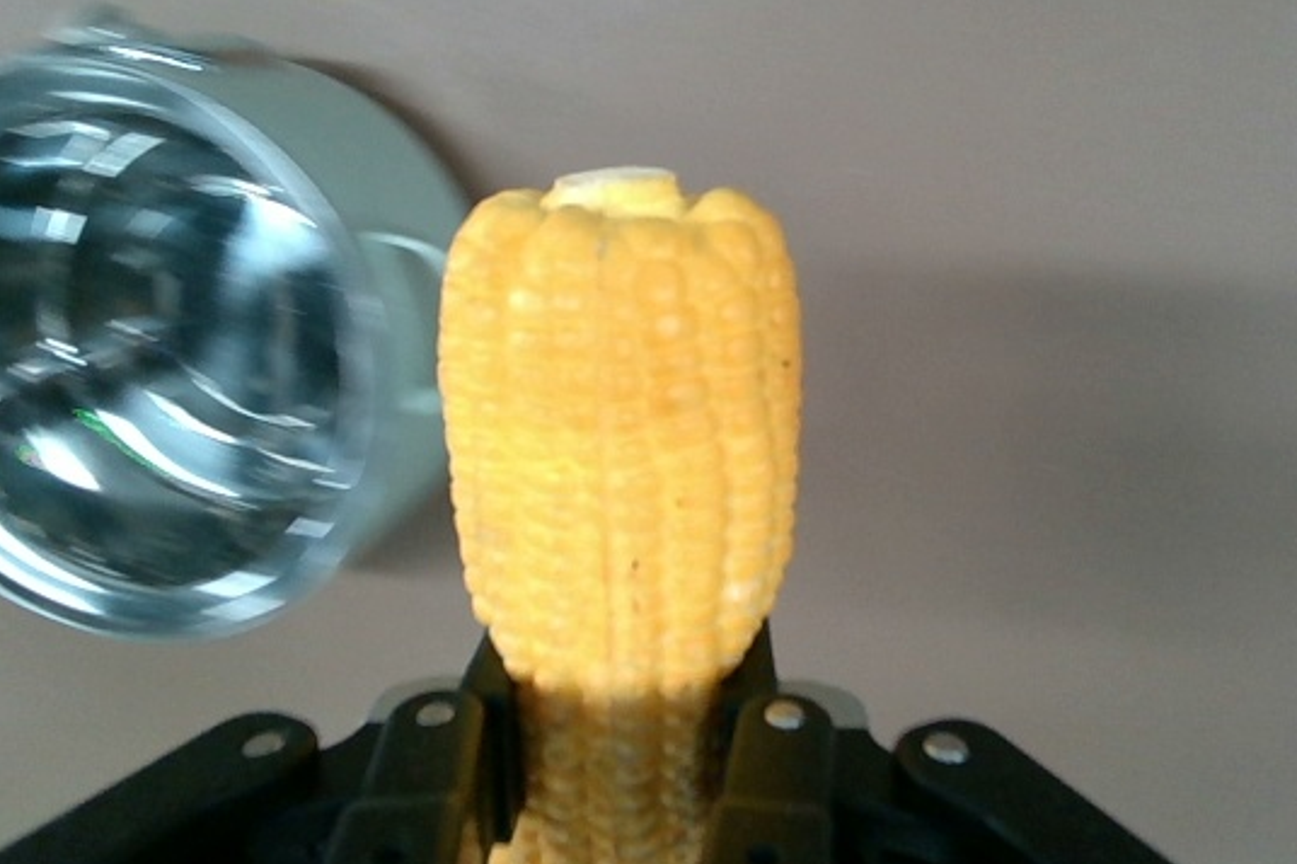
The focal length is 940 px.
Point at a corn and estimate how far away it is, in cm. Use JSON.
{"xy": [623, 325], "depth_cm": 10.9}
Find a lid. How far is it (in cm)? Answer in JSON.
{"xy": [187, 238], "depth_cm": 41.9}
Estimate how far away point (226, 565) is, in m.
0.411
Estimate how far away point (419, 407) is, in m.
0.391
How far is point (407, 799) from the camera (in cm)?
9.7
